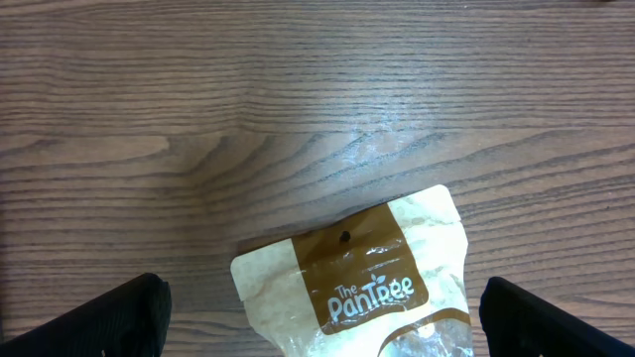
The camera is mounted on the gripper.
To line up with the brown Pantree pouch at (367, 288), the gripper must shift right.
Along the tool axis, the brown Pantree pouch at (367, 288) sits beyond the tool tip by 78mm.
